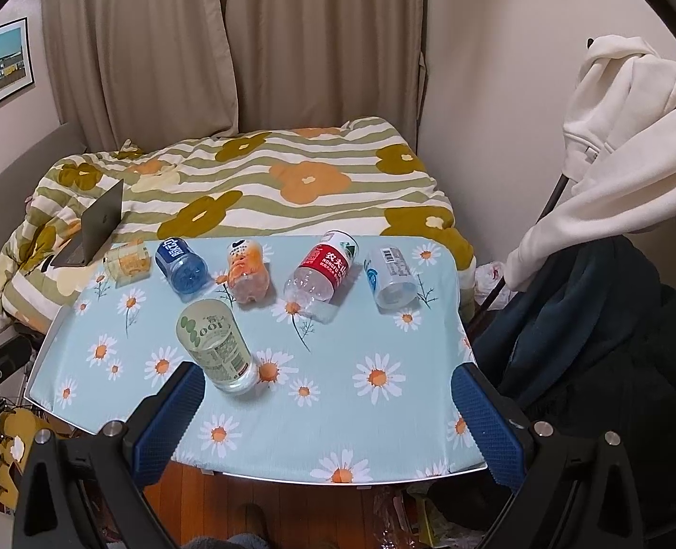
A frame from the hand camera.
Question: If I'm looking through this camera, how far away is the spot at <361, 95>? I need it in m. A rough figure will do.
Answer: 1.42 m

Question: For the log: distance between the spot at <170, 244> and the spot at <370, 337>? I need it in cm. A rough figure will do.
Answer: 34 cm

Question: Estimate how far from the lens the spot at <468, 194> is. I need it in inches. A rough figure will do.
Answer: 40 in

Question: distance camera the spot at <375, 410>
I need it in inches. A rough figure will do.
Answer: 12 in

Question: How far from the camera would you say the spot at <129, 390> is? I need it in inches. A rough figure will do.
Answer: 12 in

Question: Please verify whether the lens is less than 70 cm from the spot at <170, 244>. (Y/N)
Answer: Y

